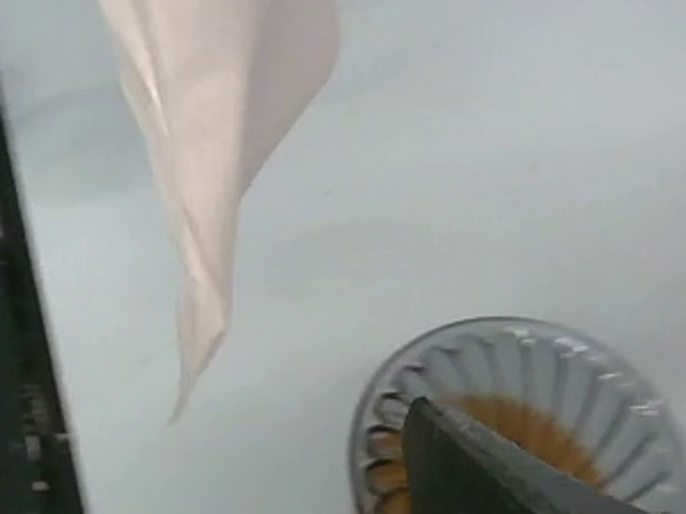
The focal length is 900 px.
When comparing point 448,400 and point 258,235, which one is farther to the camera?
point 258,235

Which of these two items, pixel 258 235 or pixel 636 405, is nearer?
pixel 636 405

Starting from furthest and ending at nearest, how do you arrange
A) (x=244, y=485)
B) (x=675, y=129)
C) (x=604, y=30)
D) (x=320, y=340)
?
(x=604, y=30) → (x=675, y=129) → (x=320, y=340) → (x=244, y=485)

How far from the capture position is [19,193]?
1.937 feet

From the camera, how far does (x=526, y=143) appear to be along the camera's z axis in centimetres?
62.2

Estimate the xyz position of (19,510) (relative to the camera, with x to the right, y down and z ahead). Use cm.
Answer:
(-18.1, 14.3, 47.7)

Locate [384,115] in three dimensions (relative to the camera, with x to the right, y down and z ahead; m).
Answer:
(0.026, -0.095, 0.630)

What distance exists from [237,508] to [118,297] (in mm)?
155

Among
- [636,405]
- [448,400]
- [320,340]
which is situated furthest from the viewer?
[320,340]

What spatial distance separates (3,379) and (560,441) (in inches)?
12.99

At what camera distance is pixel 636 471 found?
318 millimetres

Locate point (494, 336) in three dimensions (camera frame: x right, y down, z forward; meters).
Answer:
(0.053, 0.028, 0.330)

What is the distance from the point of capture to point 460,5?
0.684 meters

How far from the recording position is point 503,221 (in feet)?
1.937

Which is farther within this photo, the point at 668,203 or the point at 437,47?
the point at 437,47

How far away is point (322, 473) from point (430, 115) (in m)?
0.262

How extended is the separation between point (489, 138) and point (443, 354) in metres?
0.321

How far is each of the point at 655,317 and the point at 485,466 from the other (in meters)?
0.476

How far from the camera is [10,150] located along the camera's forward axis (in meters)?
0.608

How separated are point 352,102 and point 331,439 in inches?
9.64

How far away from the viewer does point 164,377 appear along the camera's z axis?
20.69 inches

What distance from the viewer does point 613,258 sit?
1.903 feet

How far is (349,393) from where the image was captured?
52.6cm
